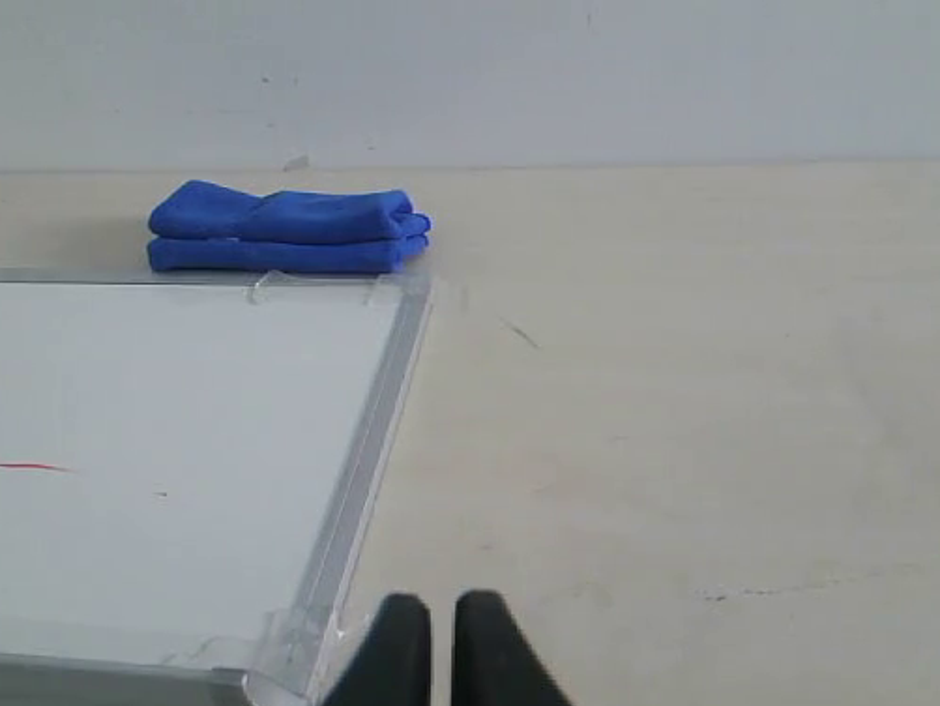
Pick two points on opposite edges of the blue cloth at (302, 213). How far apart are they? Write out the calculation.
Physical span ≈ 16.6 cm
Edges: (156, 208), (430, 219)
Span in pixels = sqrt((430 - 156)^2 + (219 - 208)^2) = 274 px
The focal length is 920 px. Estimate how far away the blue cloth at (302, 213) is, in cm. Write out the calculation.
Depth = focal length * physical span / span in pixels = 920 * 16.6 / 274 = 55.7 cm
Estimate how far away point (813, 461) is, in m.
0.391
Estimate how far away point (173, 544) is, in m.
0.378
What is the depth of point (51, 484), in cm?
41.5
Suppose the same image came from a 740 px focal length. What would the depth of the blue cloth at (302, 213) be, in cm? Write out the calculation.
Depth = focal length * physical span / span in pixels = 740 * 16.6 / 274 = 44.8 cm
